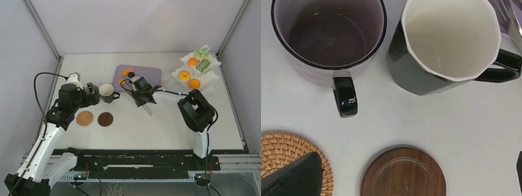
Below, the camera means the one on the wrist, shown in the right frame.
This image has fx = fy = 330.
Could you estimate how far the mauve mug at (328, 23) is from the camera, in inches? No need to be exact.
14 inches
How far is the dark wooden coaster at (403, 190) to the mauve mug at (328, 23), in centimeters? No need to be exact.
19 centimeters
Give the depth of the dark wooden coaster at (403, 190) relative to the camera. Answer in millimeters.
338 millimeters
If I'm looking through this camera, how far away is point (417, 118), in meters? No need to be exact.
0.36 meters
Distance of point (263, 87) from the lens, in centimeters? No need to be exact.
34 centimeters
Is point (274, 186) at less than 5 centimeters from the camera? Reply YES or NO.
NO
